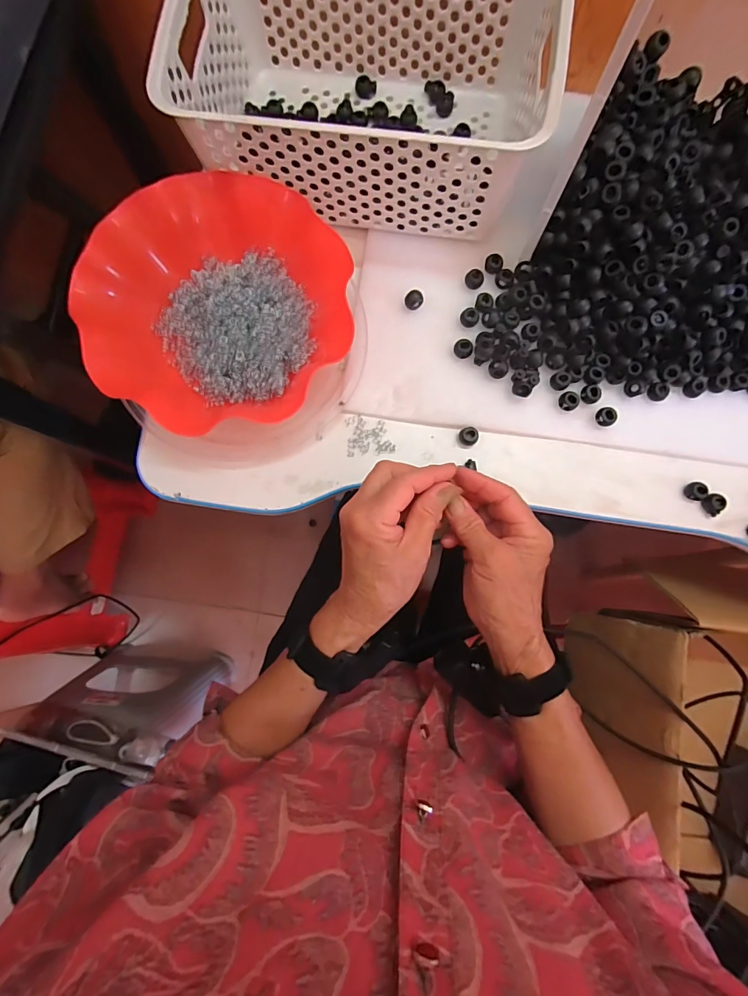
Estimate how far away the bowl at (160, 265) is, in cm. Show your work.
Opposite edges: (68, 303), (350, 305)
Real size ~ 25.0 cm
Size in pixels = sqrt((350 - 68)**2 + (305 - 303)**2) = 282 px
Focal length ~ 410 px
Depth = focal length * real size / size in pixels = 410 * 25.0 / 282 = 36.3 cm
